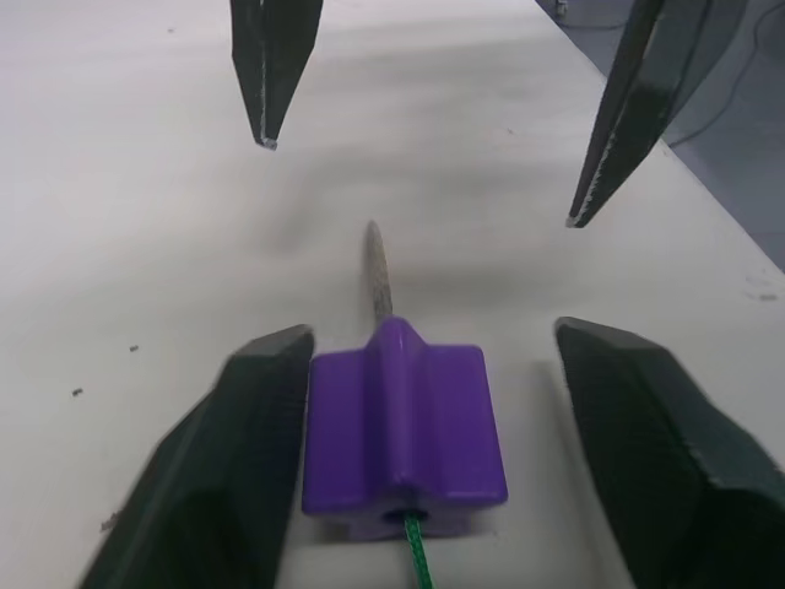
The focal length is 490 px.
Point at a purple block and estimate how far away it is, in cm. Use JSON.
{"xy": [401, 438], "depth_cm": 7.1}
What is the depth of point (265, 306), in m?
0.129
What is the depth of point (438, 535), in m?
0.088
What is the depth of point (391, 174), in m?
0.164
